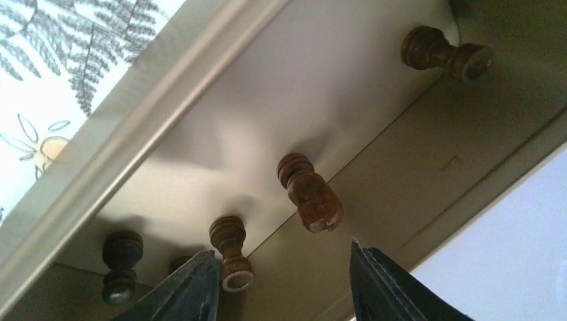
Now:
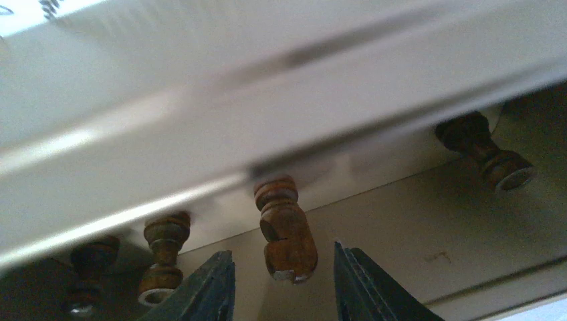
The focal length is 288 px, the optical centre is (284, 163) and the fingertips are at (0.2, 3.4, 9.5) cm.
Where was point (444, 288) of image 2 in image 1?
[464, 185]
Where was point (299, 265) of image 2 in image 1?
[326, 213]
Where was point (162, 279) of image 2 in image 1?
[232, 266]
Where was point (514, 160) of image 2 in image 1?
[466, 50]
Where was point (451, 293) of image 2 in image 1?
[471, 186]
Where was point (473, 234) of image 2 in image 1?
[473, 130]
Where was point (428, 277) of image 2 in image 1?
[448, 181]
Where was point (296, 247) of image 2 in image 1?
[320, 201]
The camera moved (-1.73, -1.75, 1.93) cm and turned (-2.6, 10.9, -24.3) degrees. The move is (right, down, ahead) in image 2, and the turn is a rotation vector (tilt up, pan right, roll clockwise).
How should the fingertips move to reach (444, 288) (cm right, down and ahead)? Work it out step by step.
In image 1: (464, 185)
Lens distortion: small
Without the rotation = (464, 185) rotated by (2.6, -10.9, 24.3) degrees = (376, 225)
Shift in x = 376 - 444 = -68 px
Pixels from centre = 376 - 284 = 92 px
Depth = (focal length · move right - pixels from centre · move ahead) / shift = (288 · (-1.73) - 92 · 1.93) / (-68) = (-498.24 - 177.56) / (-68) = -675.8 / (-68) = 9.9 cm
Right of the camera = (x - centre x) · depth / focal length = (444 - 284) · 9.9 / 288 = 5.5 cm
Down from the camera = (y - centre y) · depth / focal length = (288 - 163) · 9.9 / 288 = 4.3 cm
Offset = (right, down, depth) - fingertips = (5.5, 4.3, 9.9) - (0.2, 3.4, 9.5) = (5.3, 0.9, 0.4) cm
Between the fingers? no
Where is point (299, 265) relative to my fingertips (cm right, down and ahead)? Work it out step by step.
In image 1: (326, 213)
Lens distortion: small
Without the rotation = (326, 213) rotated by (2.6, -10.9, 24.3) degrees = (251, 201)
Shift in y = 201 - 265 = -64 px
Pixels from centre = 201 - 163 = 38 px
Depth = (focal length · move down - pixels from centre · move ahead) / shift = (288 · (-1.75) - 38 · 1.93) / (-64) = (-504 - 73.34) / (-64) = -577.34 / (-64) = 9.0 cm
Right of the camera = (x - centre x) · depth / focal length = (299 - 284) · 9.0 / 288 = 0.5 cm
Down from the camera = (y - centre y) · depth / focal length = (265 - 163) · 9.0 / 288 = 3.2 cm
Offset = (right, down, depth) - fingertips = (0.5, 3.2, 9.0) - (0.2, 3.4, 9.5) = (0.3, -0.2, -0.5) cm
Between the fingers? yes
